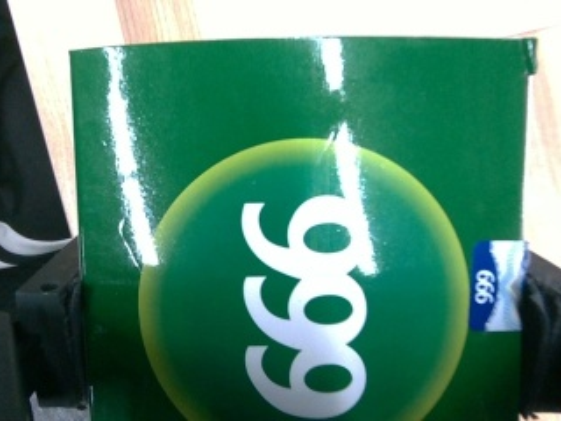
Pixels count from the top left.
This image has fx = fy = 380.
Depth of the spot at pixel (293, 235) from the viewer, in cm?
6.5 cm
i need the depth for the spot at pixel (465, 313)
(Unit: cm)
7.0 cm
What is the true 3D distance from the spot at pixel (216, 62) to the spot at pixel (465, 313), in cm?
6.1 cm
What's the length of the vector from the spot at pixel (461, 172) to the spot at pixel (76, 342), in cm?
7.4 cm
